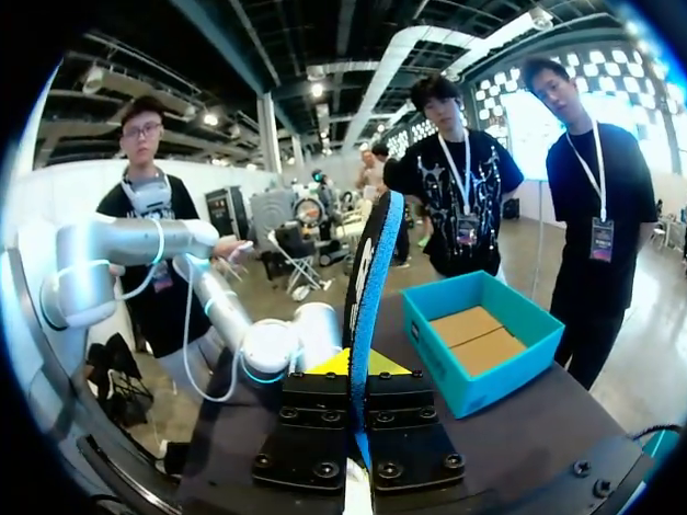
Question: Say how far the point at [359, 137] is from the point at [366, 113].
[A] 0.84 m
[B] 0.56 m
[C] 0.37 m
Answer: A

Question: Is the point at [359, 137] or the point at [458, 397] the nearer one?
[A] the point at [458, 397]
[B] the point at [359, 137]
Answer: A

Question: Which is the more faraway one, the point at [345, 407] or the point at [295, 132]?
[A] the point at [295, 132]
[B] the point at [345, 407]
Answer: A

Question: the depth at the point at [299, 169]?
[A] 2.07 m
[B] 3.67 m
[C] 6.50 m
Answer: C

